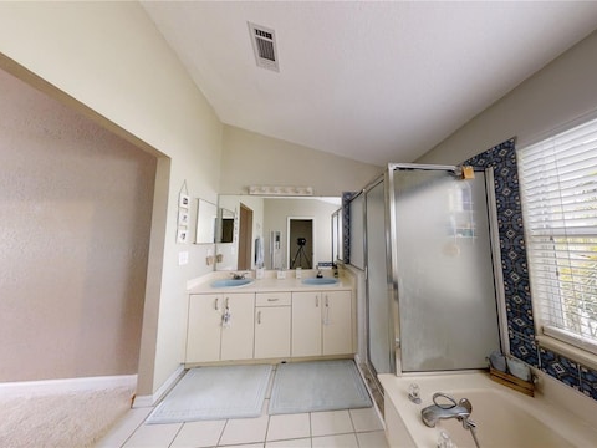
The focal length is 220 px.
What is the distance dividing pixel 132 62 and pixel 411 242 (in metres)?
2.29

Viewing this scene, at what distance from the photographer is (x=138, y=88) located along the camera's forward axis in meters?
1.64

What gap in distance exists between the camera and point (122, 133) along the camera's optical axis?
1556 mm

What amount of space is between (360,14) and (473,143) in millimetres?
1336

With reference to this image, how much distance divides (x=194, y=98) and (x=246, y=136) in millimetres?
780

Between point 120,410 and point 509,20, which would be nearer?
point 509,20

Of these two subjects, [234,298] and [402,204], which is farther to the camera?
[234,298]

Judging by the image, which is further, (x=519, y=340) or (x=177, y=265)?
(x=177, y=265)

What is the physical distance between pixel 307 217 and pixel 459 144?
1830 millimetres

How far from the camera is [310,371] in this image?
2.16m

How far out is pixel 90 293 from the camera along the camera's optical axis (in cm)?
218

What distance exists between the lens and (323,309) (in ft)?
7.72

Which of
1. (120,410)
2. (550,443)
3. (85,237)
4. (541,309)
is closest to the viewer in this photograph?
(550,443)

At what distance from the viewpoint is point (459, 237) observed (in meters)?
1.57

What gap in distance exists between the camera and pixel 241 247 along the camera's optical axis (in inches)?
118

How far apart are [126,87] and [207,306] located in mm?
1911

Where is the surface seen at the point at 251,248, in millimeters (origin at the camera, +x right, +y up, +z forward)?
(-578, -323, 2997)

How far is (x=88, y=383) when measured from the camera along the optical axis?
2113mm

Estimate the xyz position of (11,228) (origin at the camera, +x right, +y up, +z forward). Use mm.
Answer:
(-2491, -40, 2175)

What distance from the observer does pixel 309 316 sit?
7.70 feet

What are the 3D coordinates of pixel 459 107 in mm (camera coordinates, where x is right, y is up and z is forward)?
(1316, 936, 1684)

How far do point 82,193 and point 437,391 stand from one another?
3273 millimetres

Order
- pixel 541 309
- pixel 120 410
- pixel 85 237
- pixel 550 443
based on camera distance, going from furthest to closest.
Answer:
pixel 85 237, pixel 120 410, pixel 541 309, pixel 550 443
